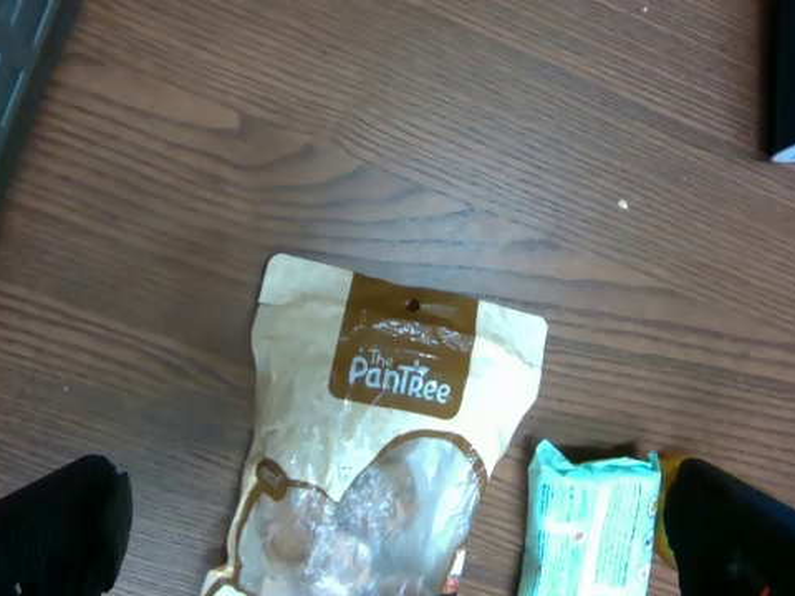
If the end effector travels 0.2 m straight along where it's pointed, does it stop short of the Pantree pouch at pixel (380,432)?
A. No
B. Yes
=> A. No
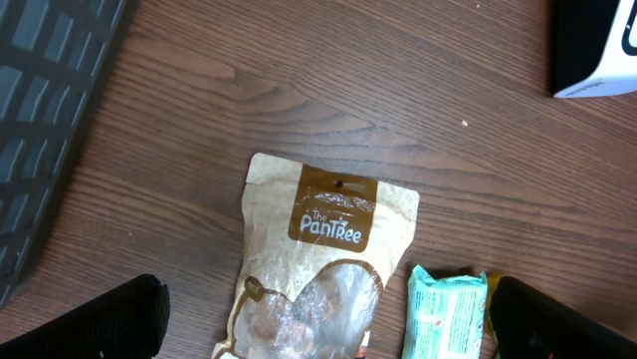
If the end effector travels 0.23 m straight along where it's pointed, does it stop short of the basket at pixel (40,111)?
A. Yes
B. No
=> B. No
